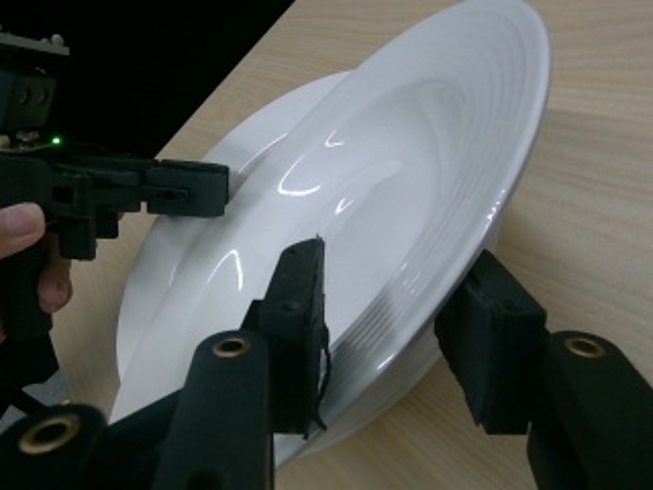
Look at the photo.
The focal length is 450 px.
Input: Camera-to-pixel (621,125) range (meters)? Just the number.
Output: 0.194
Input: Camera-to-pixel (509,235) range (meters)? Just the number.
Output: 0.195
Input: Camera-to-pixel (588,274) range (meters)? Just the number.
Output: 0.168
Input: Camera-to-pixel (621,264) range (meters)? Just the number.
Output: 0.164
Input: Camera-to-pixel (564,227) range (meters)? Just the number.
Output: 0.183
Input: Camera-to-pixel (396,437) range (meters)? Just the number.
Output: 0.176
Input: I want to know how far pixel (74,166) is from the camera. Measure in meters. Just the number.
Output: 0.229
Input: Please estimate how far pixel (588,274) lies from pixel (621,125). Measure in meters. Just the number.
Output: 0.077
